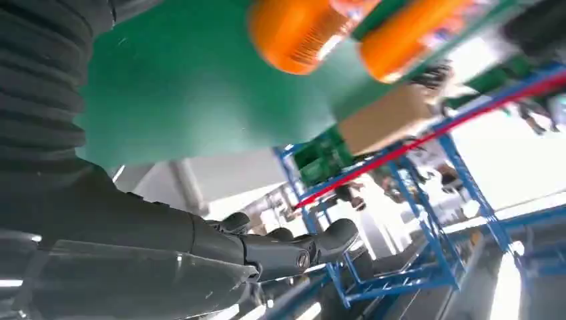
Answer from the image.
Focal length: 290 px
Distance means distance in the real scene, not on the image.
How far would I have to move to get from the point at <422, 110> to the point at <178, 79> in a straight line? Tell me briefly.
Close to 66.9 cm.
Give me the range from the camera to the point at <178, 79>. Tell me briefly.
Approximately 35.4 cm.
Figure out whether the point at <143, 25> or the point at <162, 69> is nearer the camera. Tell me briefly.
Pretty sure it's the point at <143, 25>.
